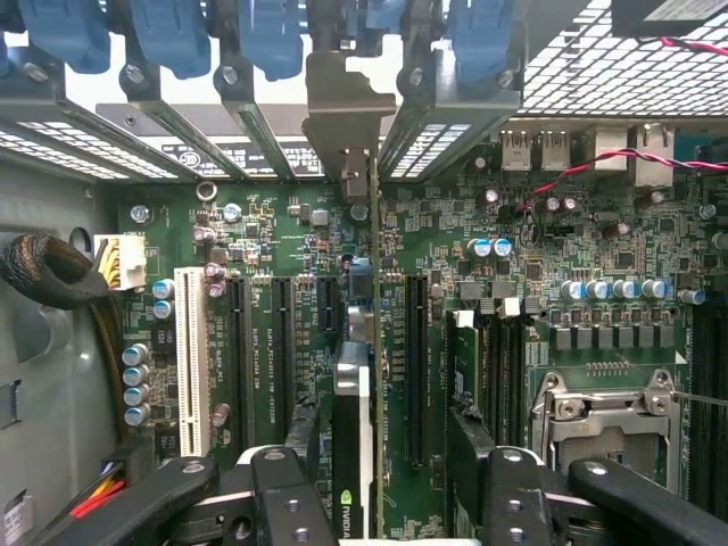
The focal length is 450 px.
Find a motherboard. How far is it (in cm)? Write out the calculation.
Location: (537, 309)
Edge pixels: (127, 368), (690, 337)
Size in the image = √((690 - 127)² + (368 - 337)²) = 564 px
True size ≈ 27.0 cm
Distance from the camera = focal length · true size / size in the image = 450 · 27.0 / 564 = 21.5 cm
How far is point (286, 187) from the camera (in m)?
0.207
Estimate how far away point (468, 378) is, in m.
0.191
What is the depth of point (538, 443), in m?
0.215
